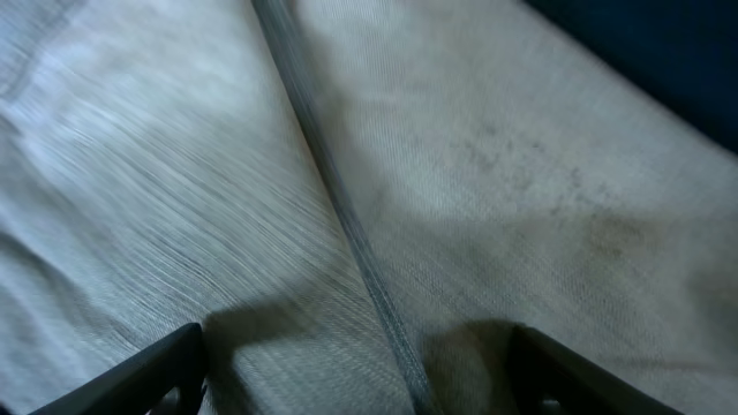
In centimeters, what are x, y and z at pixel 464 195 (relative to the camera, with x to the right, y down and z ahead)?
(2.7, -0.3, 10.4)

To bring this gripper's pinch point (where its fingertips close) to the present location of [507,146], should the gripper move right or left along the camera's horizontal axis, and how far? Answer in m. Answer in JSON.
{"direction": "right", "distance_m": 0.041}

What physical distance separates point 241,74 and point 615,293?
12.4 cm

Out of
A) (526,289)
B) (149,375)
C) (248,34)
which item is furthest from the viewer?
(248,34)

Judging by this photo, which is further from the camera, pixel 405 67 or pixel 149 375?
pixel 405 67

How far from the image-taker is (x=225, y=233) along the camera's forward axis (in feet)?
0.347

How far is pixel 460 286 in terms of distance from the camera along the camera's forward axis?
0.101 metres

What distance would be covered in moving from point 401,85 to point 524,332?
0.248 ft

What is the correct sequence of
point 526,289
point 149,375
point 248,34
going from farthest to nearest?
point 248,34, point 526,289, point 149,375

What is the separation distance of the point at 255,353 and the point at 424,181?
0.212 ft

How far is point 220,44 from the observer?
0.122 metres

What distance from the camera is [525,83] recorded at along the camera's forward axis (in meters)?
0.111

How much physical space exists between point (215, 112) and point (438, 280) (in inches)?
3.29

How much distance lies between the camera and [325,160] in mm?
115

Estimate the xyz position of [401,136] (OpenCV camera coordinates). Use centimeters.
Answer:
(1.1, -2.0, 10.9)

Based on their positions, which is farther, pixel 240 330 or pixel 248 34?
pixel 248 34

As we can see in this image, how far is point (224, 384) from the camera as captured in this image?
98 millimetres

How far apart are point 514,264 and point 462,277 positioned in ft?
0.046

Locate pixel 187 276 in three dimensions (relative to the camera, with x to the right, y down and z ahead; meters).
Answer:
(-0.050, 0.020, 0.105)

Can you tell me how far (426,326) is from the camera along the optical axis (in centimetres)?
10.0

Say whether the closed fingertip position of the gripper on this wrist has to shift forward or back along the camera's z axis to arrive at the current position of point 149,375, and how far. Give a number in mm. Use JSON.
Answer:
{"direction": "back", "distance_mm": 26}

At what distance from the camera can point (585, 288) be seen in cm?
9.6

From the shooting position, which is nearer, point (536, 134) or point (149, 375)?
point (149, 375)

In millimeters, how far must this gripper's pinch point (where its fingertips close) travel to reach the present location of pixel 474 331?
29

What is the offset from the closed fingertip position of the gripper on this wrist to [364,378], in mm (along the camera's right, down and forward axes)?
(0, 8, -3)

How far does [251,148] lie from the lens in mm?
111

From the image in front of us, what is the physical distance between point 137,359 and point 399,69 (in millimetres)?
99
